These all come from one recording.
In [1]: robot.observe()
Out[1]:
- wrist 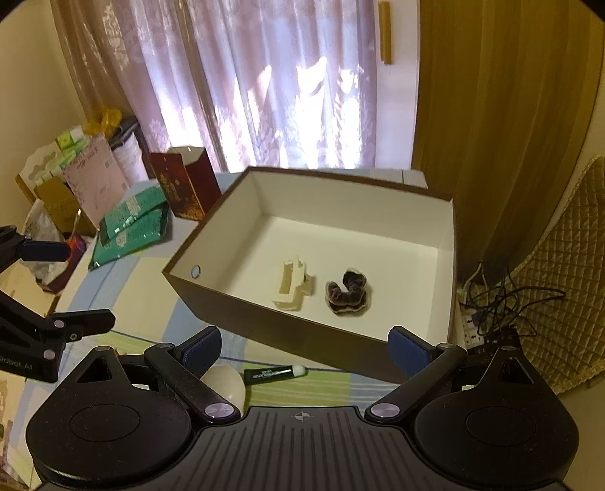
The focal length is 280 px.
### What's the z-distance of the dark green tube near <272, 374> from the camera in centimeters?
34.6

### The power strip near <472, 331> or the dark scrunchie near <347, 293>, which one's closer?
dark scrunchie

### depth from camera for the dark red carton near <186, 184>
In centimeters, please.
48.6

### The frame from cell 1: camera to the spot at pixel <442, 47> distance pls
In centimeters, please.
37.3

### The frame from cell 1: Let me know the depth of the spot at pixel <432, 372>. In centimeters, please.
7.2

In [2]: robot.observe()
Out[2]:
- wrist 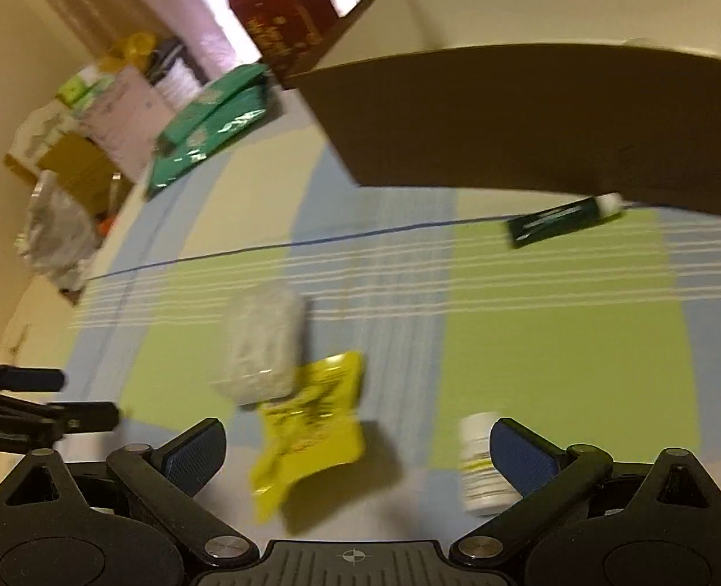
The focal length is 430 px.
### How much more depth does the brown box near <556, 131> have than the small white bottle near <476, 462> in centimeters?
5.1

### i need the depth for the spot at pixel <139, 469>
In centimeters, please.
7.5

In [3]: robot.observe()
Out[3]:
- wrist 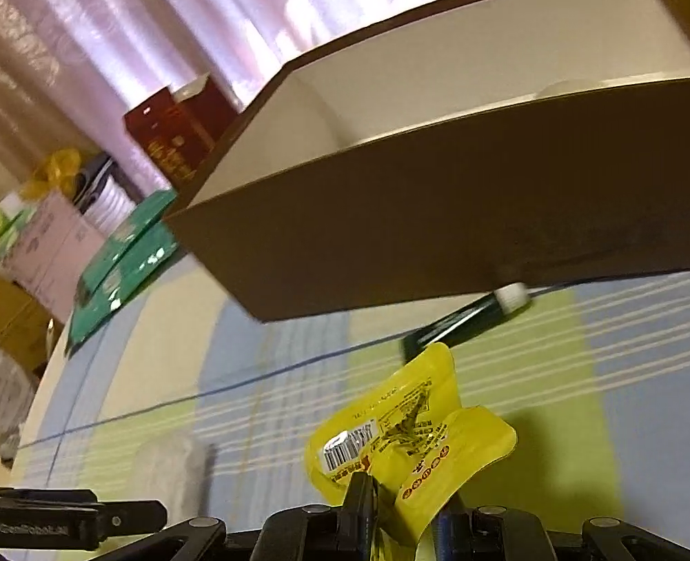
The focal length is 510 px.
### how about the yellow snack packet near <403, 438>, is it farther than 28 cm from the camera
no

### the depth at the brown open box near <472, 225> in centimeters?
27.2

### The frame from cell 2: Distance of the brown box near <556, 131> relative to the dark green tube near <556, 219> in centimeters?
5.9

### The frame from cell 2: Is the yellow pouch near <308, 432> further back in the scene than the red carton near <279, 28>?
no

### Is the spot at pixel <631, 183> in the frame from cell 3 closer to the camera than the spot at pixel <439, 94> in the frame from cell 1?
yes

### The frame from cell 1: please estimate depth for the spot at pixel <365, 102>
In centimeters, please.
121.9

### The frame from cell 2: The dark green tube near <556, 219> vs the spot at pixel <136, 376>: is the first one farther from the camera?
no

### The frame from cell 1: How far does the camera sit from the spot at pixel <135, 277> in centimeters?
49.1

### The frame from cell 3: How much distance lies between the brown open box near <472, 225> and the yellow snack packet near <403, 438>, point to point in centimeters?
16.8

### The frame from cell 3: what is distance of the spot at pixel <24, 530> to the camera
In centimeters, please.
18.7

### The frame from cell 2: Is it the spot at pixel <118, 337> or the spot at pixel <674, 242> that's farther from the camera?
spot at pixel <118, 337>

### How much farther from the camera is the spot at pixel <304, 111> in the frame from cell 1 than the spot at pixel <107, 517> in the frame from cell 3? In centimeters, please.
110.9

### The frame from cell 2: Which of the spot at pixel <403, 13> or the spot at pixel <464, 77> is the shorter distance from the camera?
spot at pixel <464, 77>

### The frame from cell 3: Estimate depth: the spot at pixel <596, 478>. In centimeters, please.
19.7

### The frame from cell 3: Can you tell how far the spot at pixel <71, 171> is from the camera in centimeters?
151.6

